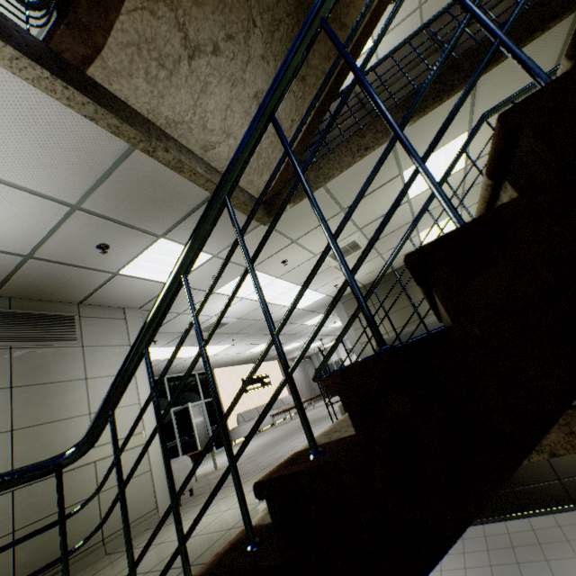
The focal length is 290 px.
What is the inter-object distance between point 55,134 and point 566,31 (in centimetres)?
511

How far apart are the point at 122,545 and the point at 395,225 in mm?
6655

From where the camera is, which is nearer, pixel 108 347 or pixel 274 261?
pixel 108 347

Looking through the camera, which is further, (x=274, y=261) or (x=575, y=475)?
(x=575, y=475)

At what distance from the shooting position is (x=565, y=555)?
17.8ft

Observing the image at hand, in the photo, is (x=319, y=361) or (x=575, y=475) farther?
(x=319, y=361)

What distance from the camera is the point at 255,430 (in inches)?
34.2

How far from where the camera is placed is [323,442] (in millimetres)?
908

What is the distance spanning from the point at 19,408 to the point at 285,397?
48.0 feet

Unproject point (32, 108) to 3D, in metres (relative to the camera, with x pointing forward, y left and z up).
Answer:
(2.04, 1.81, 1.27)

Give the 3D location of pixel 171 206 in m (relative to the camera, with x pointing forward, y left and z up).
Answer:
(3.35, 1.36, 0.95)

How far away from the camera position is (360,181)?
421 centimetres

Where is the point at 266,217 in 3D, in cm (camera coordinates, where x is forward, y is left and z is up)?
(404, 30, 99)

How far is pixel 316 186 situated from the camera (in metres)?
3.82

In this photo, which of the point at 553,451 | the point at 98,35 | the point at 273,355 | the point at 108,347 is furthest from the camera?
the point at 273,355

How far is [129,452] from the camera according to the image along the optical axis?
4.12 m

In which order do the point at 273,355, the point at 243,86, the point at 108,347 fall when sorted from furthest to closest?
the point at 273,355
the point at 108,347
the point at 243,86

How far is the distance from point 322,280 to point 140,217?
197 inches

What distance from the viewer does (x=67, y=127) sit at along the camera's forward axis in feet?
7.31

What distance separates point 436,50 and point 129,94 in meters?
3.75

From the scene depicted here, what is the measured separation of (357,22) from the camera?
2.97 ft

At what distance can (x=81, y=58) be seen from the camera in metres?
2.06

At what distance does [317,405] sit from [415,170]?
17.2 meters
